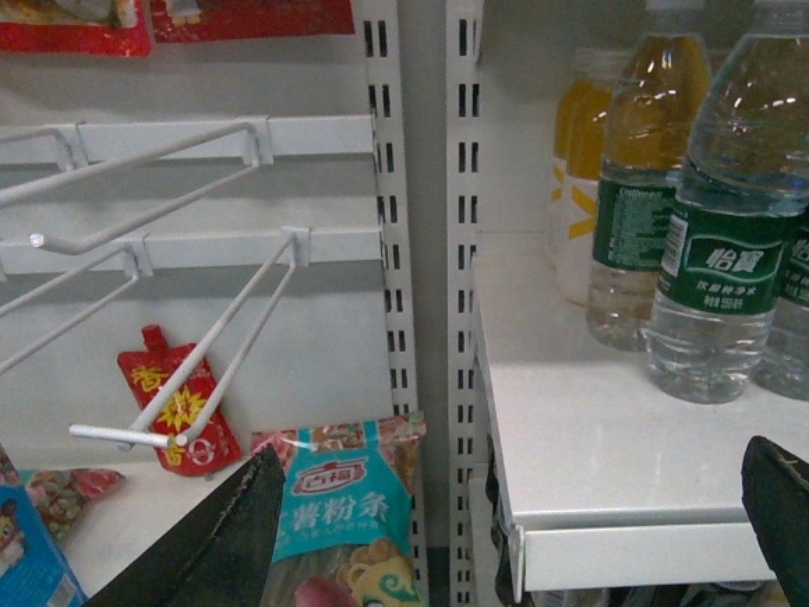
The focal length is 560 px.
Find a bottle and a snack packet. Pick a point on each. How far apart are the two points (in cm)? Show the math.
Bottle: pixel (760, 126), depth ≈ 26.5 cm
Snack packet: pixel (342, 603), depth ≈ 44.4 cm
Gap in the image plane ≈ 38.9 cm
Depth gap = 44.4 − 26.5 = 17.9 cm
Straight-line distance = √(gap in the image plane² + depth gap²) = √(38.9² + 17.9²) = 42.8 cm
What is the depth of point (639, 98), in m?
0.322
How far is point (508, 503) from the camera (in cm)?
28.0
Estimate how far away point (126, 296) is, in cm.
55.0
